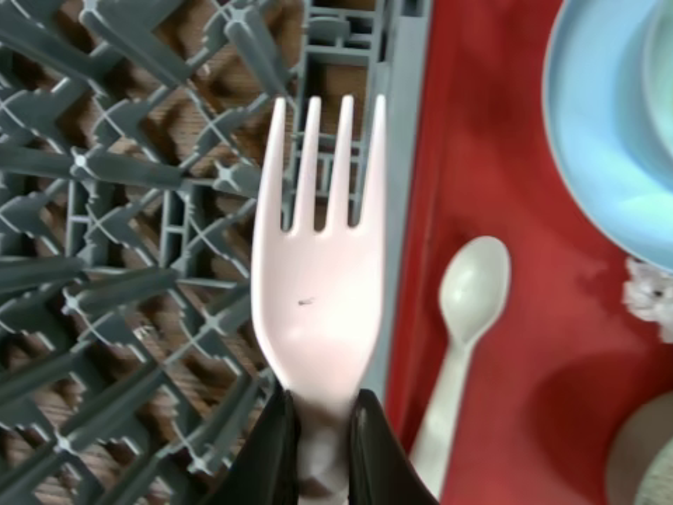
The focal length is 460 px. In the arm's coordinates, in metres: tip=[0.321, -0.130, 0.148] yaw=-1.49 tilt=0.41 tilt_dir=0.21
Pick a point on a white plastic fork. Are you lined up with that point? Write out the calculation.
White plastic fork: at (334, 320)
Where the gripper would land: (322, 414)
Offset right in the image ≈ 0.003 m
Offset up in the image ≈ 0.019 m
Image right, in the arm's axes = (cos(yaw), sin(yaw)) = (cos(-1.49), sin(-1.49)) = (0.081, -0.997)
Image up, in the arm's axes = (-sin(yaw), cos(yaw)) = (0.997, 0.081)
Move = offset right × image right + offset up × image up = 0.003 × (0.081, -0.997) + 0.019 × (0.997, 0.081) = (0.019, -0.001) m
New position = tip + move = (0.321, -0.130) + (0.019, -0.001) = (0.340, -0.131) m
Distance to move = √(0.019² + (-0.001)²) = 0.019 m
Lined up (within 0.02 m)? 0.019 < 0.02, so yes
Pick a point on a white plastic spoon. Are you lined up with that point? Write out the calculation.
White plastic spoon: at (477, 274)
Where the gripper would land: (322, 414)
Offset right in the image ≈ 0.070 m
Offset up in the image ≈ 0.017 m
Image right, in the arm's axes = (cos(yaw), sin(yaw)) = (cos(-1.49), sin(-1.49)) = (0.081, -0.997)
Image up, in the arm's axes = (-sin(yaw), cos(yaw)) = (0.997, 0.081)
Move = offset right × image right + offset up × image up = 0.070 × (0.081, -0.997) + 0.017 × (0.997, 0.081) = (0.023, -0.068) m
New position = tip + move = (0.321, -0.130) + (0.023, -0.068) = (0.344, -0.198) m
Distance to move = √(0.023² + (-0.068)²) = 0.072 m
Lined up (within 0.02 m)? 0.072 ≥ 0.02, so no
